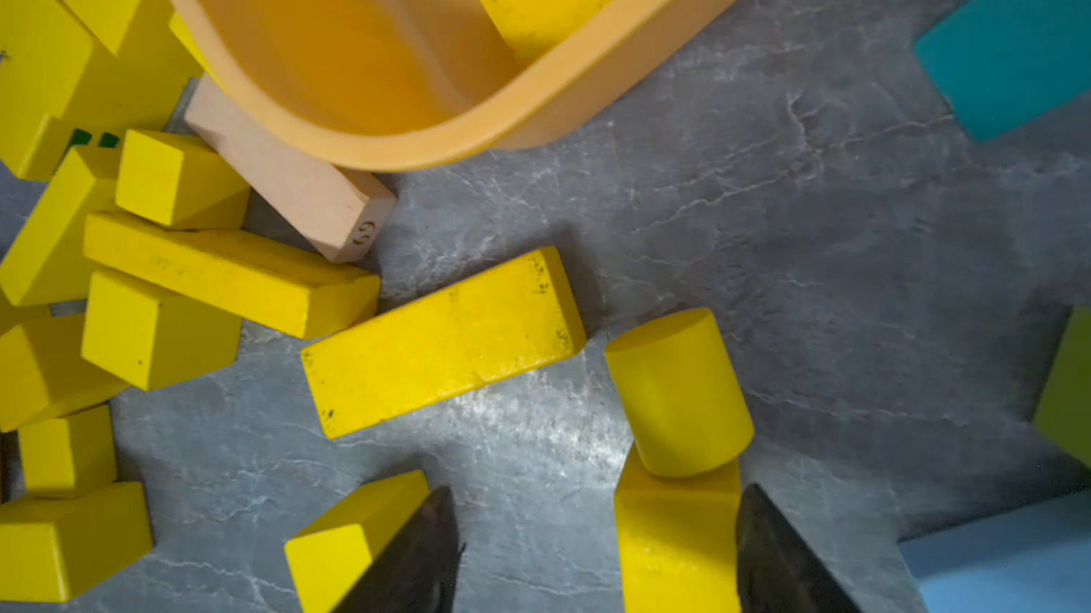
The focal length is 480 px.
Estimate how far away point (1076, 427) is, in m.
0.105
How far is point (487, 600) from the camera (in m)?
0.159
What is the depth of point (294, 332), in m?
0.136
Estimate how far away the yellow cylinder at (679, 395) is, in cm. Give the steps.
True size ≈ 2.8 cm
Endpoints: (626, 414), (735, 376)
Size in pixels = √((735 − 626)² + (414 − 376)²) = 115 px
Distance = focal length × true size / size in pixels = 480 × 2.8 / 115 = 11.7 cm
